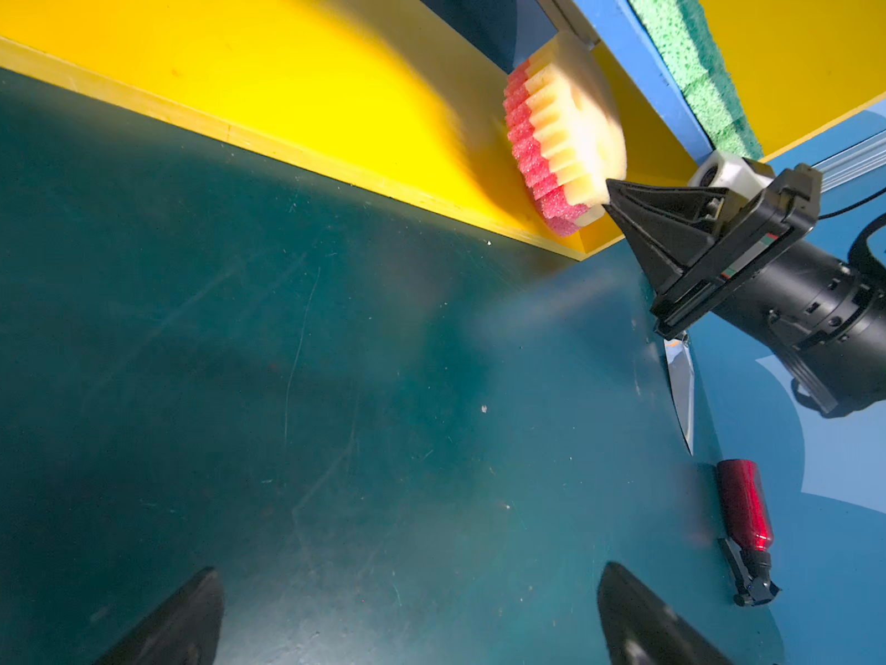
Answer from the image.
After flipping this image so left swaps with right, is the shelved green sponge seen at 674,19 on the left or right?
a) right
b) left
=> b)
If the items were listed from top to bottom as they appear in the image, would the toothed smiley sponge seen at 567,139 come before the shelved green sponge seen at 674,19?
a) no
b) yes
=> a)
